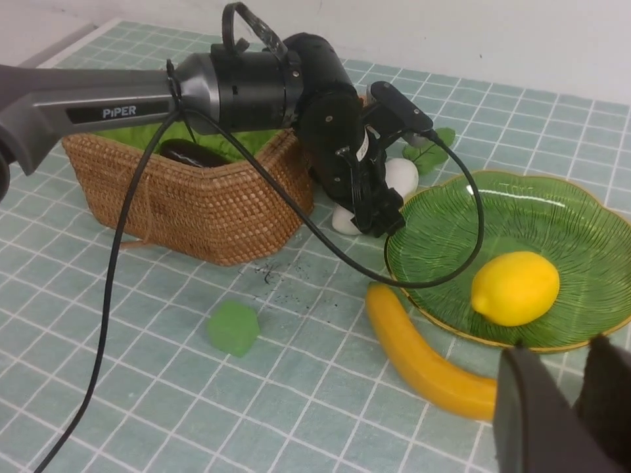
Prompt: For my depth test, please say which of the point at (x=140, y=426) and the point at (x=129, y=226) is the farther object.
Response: the point at (x=129, y=226)

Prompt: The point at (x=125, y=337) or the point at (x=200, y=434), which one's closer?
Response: the point at (x=200, y=434)

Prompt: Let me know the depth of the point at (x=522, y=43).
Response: 84.8 cm

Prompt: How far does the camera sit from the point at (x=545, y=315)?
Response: 57.1 cm

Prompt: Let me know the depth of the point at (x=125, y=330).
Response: 61.6 cm

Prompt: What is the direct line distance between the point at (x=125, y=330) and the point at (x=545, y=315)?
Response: 41.9 cm

